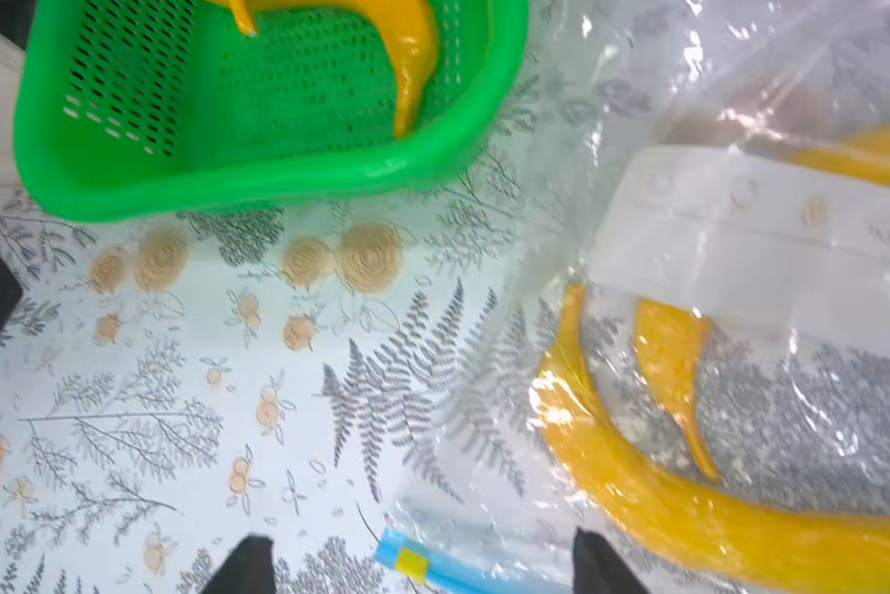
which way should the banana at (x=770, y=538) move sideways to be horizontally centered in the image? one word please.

left

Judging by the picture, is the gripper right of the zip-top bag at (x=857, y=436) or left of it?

left

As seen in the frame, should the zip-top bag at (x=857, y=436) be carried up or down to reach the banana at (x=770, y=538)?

down

